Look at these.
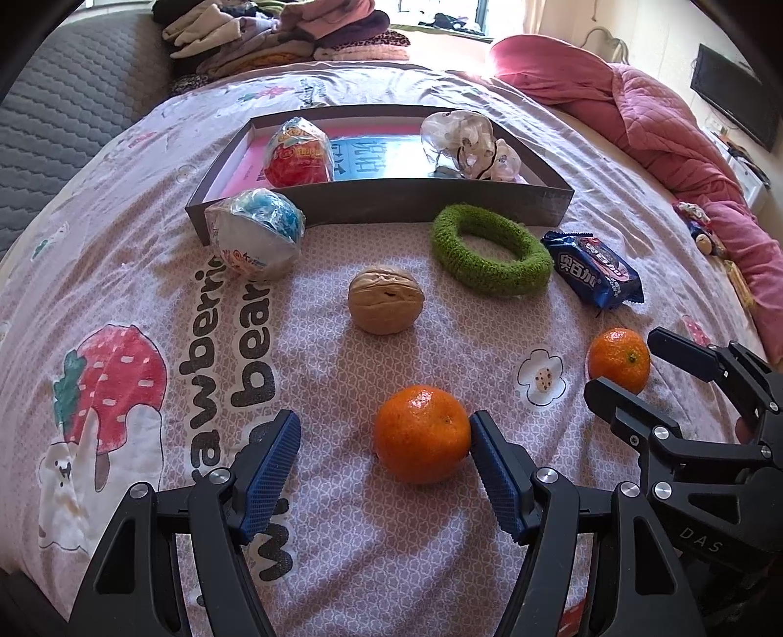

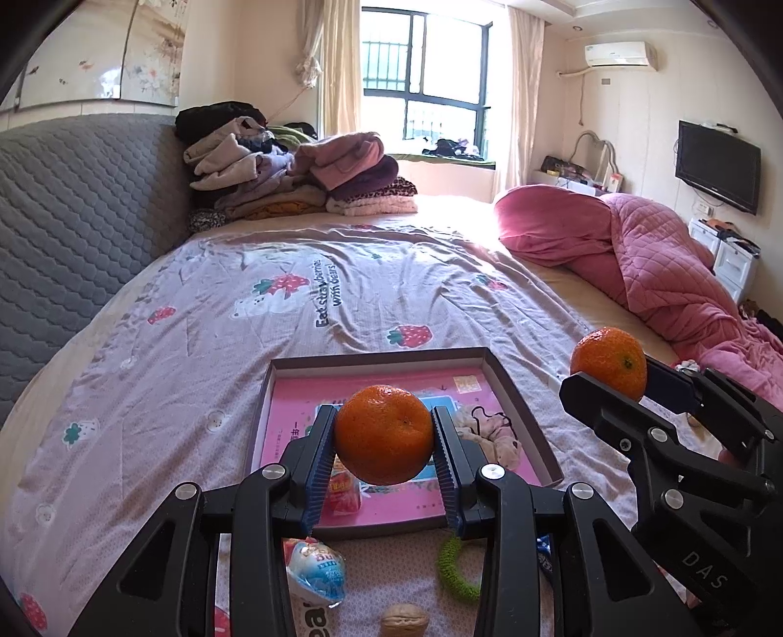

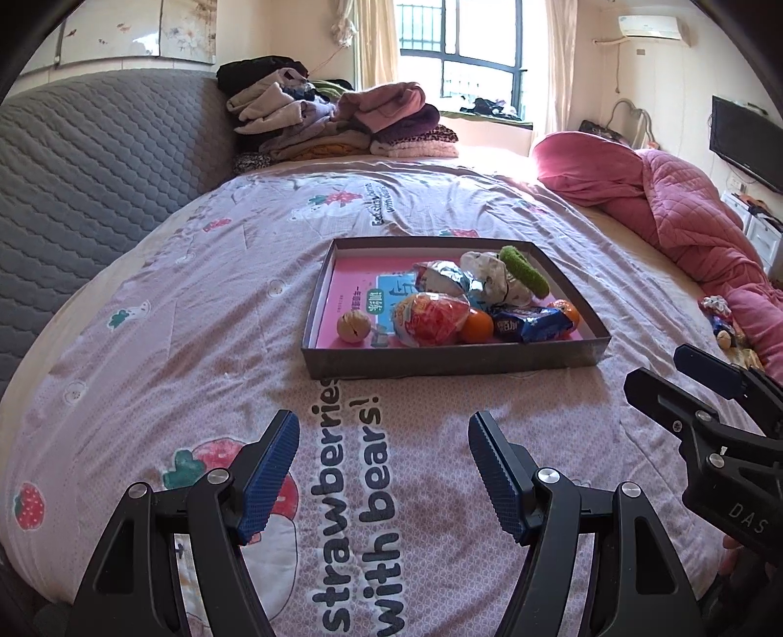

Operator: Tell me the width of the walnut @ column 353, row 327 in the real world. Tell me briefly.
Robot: The walnut @ column 353, row 327 is approximately 3.2 centimetres in width.
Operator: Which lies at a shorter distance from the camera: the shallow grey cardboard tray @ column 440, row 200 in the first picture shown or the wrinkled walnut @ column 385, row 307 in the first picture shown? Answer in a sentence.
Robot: Between the shallow grey cardboard tray @ column 440, row 200 in the first picture shown and the wrinkled walnut @ column 385, row 307 in the first picture shown, the one more in the foreground is the wrinkled walnut.
